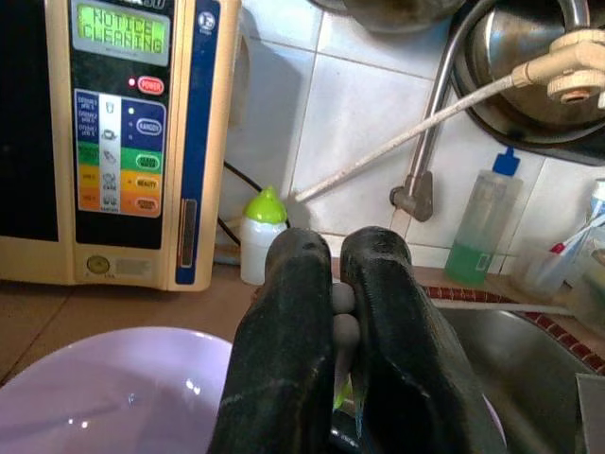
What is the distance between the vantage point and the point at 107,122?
301 mm

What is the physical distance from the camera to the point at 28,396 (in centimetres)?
20.0

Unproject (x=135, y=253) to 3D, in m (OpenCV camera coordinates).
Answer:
(-0.155, 0.024, 0.345)

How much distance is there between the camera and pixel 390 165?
1.769ft

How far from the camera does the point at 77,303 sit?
35.2 cm

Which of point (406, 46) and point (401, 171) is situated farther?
point (401, 171)

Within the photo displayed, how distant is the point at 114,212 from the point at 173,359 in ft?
0.47

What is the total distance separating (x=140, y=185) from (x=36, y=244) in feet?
0.34

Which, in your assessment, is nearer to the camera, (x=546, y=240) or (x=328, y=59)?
(x=328, y=59)

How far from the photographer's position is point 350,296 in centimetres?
8.0

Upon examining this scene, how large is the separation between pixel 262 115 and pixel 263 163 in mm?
61

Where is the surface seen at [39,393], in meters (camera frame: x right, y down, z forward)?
(-0.146, 0.092, 0.206)

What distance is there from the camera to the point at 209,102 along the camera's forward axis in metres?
0.31

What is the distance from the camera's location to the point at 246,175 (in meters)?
0.51

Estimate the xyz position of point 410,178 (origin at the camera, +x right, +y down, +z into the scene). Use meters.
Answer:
(0.145, -0.066, 0.517)

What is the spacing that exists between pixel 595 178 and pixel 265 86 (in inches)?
22.00

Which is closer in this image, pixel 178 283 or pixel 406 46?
pixel 178 283

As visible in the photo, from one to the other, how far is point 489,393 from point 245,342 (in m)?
0.59

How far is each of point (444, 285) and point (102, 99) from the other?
0.49 m

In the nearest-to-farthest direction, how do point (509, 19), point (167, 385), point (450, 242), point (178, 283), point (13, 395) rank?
point (13, 395)
point (167, 385)
point (178, 283)
point (509, 19)
point (450, 242)

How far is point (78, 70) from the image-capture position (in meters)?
0.28

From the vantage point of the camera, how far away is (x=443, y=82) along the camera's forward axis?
48.5 cm

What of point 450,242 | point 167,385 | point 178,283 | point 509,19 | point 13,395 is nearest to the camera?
point 13,395
